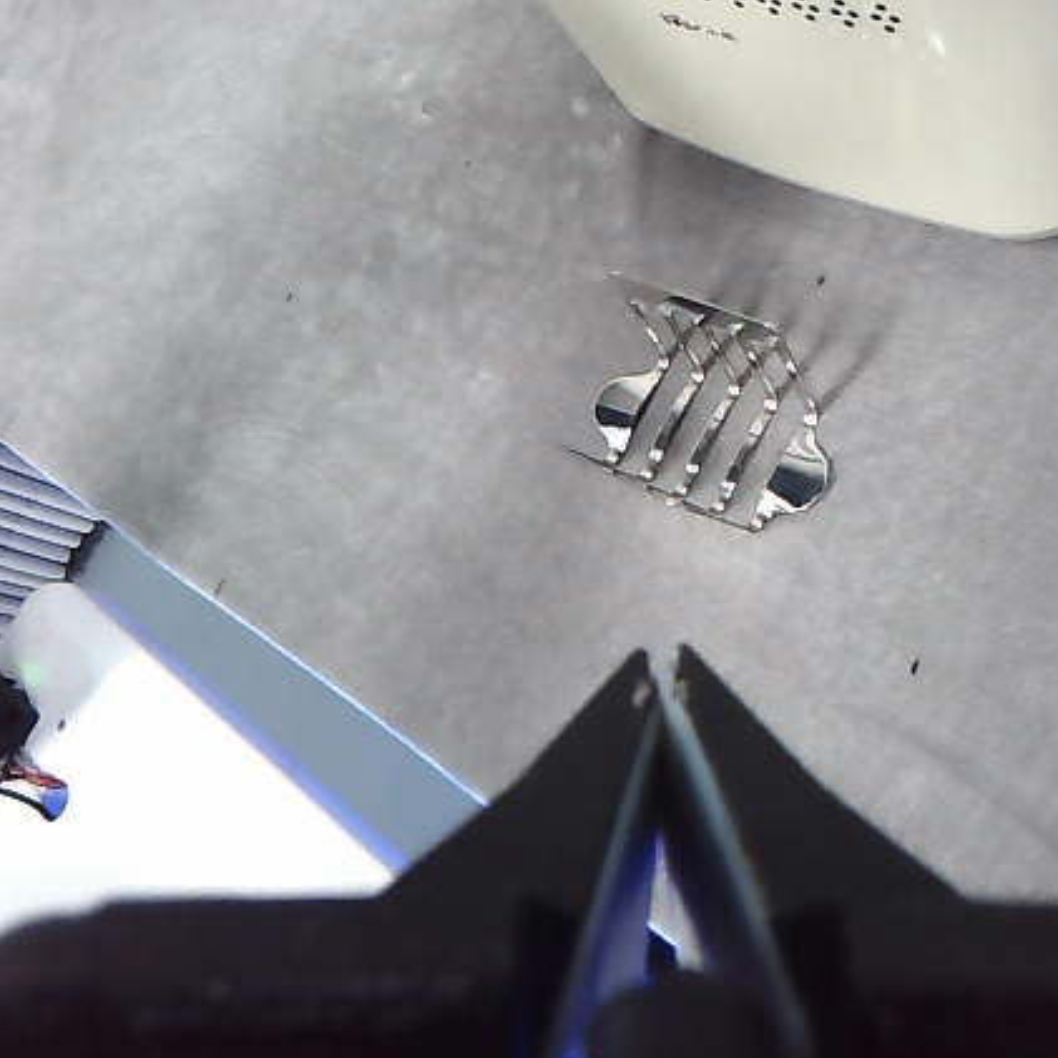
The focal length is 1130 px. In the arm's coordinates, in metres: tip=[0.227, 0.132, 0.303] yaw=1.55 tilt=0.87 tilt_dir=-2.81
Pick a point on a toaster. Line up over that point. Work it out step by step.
Toaster: at (948, 41)
Spot straight below the gripper: (1002, 901)
Gap right in the picture: about 0.028 m (as if seen from straight overhead; perspective puts the point's pixel left of the landing spot)
Gap up in the picture: about 0.218 m
Picture right, in the arm's axes = (cos(yaw), sin(yaw)) = (cos(1.55), sin(1.55)) = (0.021, 1.000)
Picture up, in the arm's axes = (-sin(yaw), cos(yaw)) = (-1.000, 0.021)
Move = gap right * picture right + gap up * picture up = 0.028 * (0.021, 1.000) + 0.218 * (-1.000, 0.021) = (-0.217, 0.033) m
Goal = tip + move = (0.227, 0.132) + (-0.217, 0.033) = (0.010, 0.165) m
Length of the move = sqrt((-0.217)^2 + 0.033^2) = 0.219 m
Lined up to begin with (within 0.02 m)? 0.219 >= 0.02, so no
